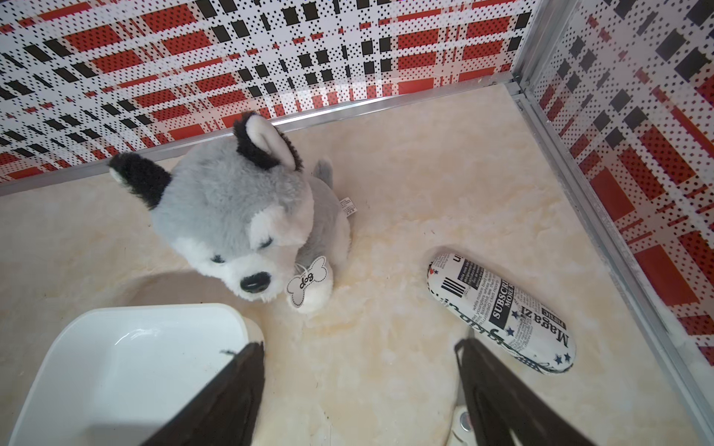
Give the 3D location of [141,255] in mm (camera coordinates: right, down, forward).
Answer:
(-350, 55, 399)

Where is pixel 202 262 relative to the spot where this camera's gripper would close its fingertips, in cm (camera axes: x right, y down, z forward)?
(-11.3, -2.2, 8.3)

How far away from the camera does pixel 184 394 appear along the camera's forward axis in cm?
30.5

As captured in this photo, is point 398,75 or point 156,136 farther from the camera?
point 156,136

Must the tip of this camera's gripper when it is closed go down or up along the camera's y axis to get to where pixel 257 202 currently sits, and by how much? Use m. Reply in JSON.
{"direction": "up", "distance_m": 0.061}

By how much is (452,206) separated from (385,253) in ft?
0.386

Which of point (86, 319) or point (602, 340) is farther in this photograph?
point (86, 319)

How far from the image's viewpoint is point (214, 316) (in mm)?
293

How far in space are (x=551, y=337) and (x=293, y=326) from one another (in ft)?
0.958

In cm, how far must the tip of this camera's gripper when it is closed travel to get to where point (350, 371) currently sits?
23.3

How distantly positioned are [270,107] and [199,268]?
1.330 feet

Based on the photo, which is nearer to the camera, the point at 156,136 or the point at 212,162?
the point at 212,162

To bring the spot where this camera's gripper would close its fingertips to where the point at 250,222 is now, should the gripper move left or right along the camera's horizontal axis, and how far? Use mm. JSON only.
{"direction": "left", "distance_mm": 73}

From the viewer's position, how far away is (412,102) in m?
0.466

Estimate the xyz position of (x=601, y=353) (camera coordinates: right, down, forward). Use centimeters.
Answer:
(26.3, 13.7, 27.2)

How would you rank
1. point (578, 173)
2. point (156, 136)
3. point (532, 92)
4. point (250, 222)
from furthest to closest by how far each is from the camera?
point (156, 136) > point (532, 92) > point (578, 173) > point (250, 222)

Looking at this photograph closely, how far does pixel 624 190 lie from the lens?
352 mm

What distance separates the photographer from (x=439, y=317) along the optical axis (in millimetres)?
307

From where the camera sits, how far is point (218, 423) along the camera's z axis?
0.221 ft

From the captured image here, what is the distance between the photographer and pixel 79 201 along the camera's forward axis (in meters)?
0.464

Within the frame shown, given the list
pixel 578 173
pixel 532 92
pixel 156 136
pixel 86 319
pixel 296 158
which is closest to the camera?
pixel 296 158

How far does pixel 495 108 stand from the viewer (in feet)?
1.402

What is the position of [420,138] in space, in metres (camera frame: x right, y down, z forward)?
(0.102, -0.127, 0.422)

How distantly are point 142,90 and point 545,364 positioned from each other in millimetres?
692

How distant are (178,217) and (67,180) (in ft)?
1.889

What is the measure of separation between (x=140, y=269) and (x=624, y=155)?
72.7cm

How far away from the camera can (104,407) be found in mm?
306
